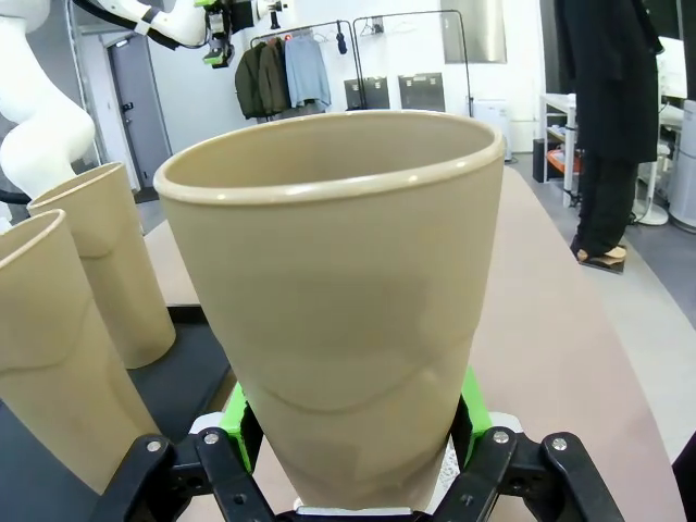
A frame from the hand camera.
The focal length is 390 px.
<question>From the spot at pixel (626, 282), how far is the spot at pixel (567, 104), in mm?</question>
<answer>1306 mm</answer>
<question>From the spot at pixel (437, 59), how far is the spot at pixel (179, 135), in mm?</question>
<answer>2747 mm</answer>
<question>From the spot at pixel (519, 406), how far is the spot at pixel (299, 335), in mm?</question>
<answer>193 mm</answer>
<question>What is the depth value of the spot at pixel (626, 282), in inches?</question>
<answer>62.3 in</answer>
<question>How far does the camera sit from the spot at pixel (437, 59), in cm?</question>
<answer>313.1 cm</answer>
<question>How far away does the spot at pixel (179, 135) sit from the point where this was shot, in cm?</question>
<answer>380.9 cm</answer>
